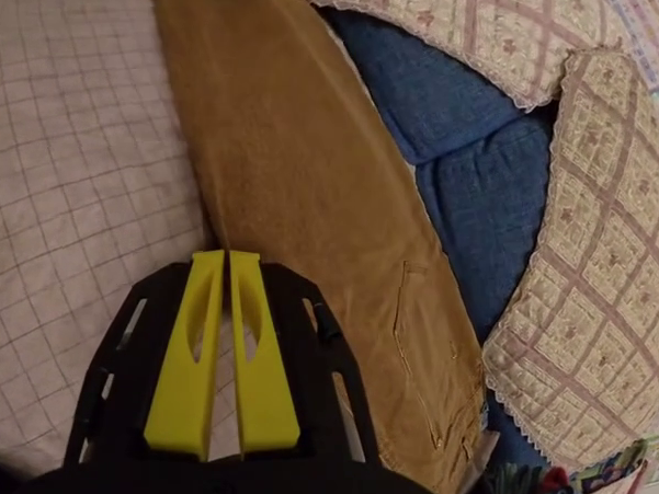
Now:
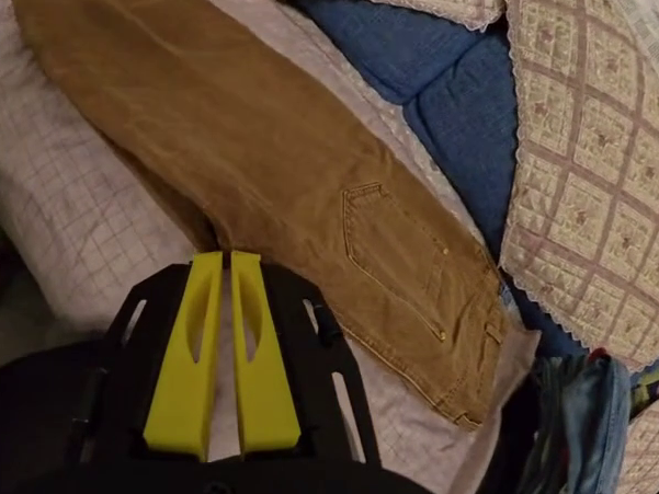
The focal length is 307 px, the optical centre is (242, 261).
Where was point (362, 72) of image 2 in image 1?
[385, 119]
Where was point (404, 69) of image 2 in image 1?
[435, 129]
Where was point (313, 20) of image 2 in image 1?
[343, 41]
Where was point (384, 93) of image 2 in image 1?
[403, 149]
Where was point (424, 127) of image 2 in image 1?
[437, 199]
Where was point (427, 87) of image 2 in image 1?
[450, 154]
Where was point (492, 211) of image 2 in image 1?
[486, 309]
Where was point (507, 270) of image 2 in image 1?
[481, 367]
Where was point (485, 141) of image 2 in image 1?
[500, 235]
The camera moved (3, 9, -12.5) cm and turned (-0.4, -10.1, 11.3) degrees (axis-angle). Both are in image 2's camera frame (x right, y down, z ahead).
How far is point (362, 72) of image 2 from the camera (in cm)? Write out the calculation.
Match in image 1: (385, 119)
Lens distortion: too large to triangulate
Depth ≈ 58.1 cm
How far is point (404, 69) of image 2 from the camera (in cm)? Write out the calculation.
Match in image 1: (435, 129)
Lens distortion: too large to triangulate
Depth ≈ 52.6 cm
